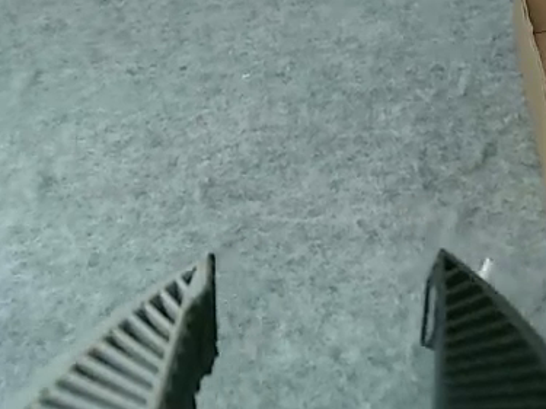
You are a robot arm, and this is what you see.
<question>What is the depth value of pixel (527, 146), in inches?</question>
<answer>11 in</answer>
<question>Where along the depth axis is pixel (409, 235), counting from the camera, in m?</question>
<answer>0.27 m</answer>
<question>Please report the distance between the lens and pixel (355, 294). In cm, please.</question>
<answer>26 cm</answer>
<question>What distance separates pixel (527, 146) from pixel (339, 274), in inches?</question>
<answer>4 in</answer>
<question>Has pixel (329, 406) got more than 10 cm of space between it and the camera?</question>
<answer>yes</answer>
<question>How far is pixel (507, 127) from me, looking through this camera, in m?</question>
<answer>0.29 m</answer>
